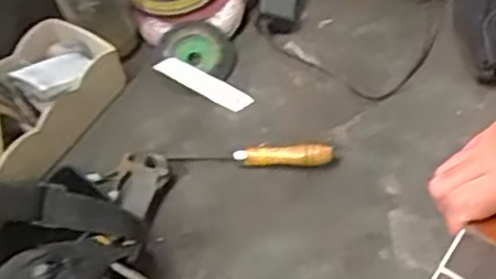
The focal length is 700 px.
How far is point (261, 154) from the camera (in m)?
0.66
